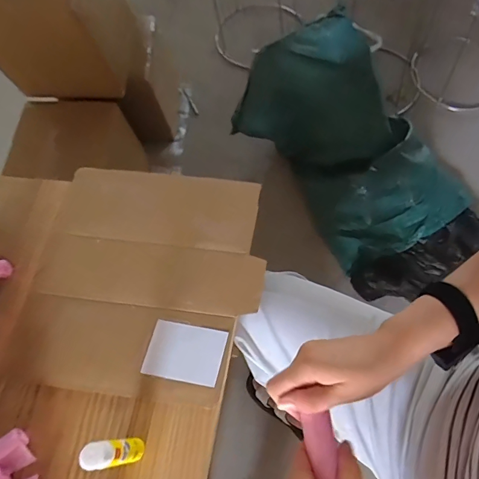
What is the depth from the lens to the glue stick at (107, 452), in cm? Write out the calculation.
Edges: (77, 458), (144, 451)
Real size parallel to the image plane: about 8.0 cm
Size in the image = sqrt((144 - 77)^2 + (458 - 451)^2) = 67 px
Focal length: about 380 px
Distance = focal length * real size / size in the image = 380 * 8.0 / 67 = 45.4 cm
